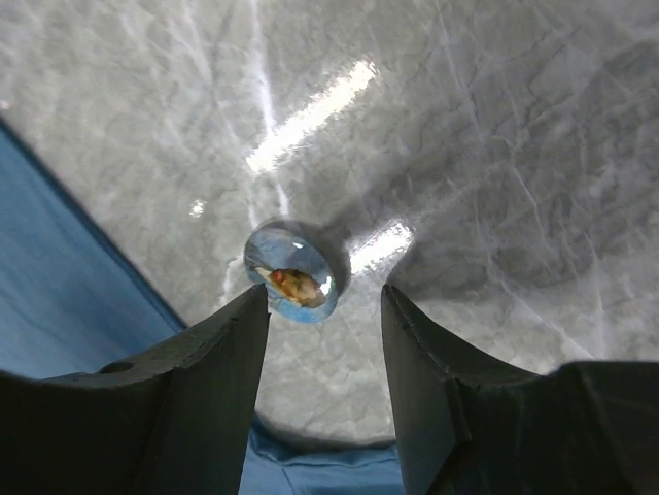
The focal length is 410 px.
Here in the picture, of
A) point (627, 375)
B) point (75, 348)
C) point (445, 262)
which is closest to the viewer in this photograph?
point (627, 375)

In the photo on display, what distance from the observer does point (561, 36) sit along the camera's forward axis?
9.3 centimetres

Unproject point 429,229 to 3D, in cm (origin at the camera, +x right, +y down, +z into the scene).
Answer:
(3.0, -0.5, 13.2)

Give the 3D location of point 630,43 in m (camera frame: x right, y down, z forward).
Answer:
(0.066, -0.045, 0.090)

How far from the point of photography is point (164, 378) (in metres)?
0.066

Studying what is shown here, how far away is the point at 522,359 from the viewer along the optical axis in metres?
0.145

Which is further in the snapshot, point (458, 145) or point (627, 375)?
point (458, 145)

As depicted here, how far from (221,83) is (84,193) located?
0.101 m

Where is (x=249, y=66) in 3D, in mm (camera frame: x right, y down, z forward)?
(-27, -55, 125)

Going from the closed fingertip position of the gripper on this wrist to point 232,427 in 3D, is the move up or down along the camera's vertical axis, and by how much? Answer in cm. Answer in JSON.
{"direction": "down", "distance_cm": 2.7}

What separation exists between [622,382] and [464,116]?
91 mm

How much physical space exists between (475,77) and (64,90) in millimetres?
153

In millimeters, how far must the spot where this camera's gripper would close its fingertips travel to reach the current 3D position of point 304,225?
27

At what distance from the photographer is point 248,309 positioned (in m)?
0.119

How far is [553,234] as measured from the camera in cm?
11.8

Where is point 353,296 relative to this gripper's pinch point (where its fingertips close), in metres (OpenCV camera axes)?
(0.012, 0.002, 0.010)

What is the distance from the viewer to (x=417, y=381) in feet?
0.268

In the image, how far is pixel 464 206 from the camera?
0.405 ft

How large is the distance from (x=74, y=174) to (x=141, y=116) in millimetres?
58

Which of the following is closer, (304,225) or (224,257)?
(304,225)

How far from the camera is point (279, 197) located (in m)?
0.147

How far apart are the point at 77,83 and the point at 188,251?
77mm

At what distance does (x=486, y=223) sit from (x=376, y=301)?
53 mm

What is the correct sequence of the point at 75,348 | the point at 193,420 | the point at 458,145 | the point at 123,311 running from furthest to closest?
the point at 75,348 > the point at 123,311 > the point at 458,145 > the point at 193,420

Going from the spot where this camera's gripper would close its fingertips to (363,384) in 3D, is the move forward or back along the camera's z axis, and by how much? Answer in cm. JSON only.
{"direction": "forward", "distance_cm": 3.6}

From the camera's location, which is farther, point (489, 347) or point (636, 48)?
point (489, 347)

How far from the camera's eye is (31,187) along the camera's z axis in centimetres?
19.3
